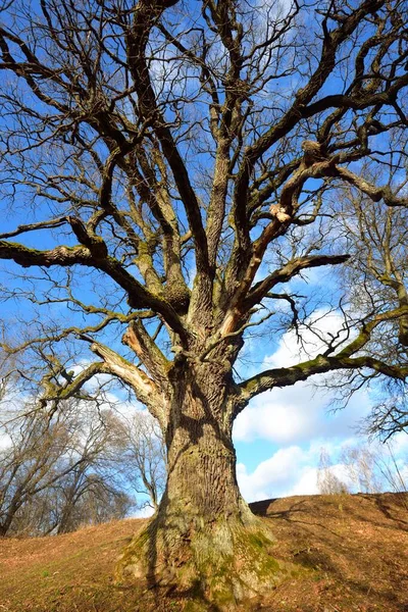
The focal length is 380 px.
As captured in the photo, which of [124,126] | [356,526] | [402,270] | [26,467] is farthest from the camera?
[26,467]

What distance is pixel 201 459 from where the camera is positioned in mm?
5234

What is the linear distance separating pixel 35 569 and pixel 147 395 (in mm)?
3395

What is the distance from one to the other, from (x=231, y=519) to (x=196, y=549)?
0.58 meters

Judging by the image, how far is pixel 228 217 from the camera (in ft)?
25.1

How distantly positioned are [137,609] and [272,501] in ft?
15.2

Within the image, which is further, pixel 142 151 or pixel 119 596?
pixel 142 151

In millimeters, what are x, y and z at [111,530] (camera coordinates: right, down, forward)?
(-2122, 5171, 8750)

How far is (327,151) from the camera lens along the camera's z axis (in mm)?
4977

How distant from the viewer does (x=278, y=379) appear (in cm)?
669

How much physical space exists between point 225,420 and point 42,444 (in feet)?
32.7

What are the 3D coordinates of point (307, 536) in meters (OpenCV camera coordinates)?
(1.47, 3.27, 5.42)

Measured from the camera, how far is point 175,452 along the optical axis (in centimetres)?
548

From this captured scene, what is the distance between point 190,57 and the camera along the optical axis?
4.04 m

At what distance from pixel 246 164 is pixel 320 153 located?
103 centimetres

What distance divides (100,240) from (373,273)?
25.4 feet

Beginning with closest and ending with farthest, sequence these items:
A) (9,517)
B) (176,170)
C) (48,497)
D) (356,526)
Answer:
1. (176,170)
2. (356,526)
3. (9,517)
4. (48,497)

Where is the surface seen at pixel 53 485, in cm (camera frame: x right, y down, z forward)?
(-769, 915, 1945)

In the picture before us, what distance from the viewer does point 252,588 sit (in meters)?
4.34

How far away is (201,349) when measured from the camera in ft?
19.6

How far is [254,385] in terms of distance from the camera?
6.54 meters

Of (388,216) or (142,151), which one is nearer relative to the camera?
(142,151)

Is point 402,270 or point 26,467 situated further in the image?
point 26,467
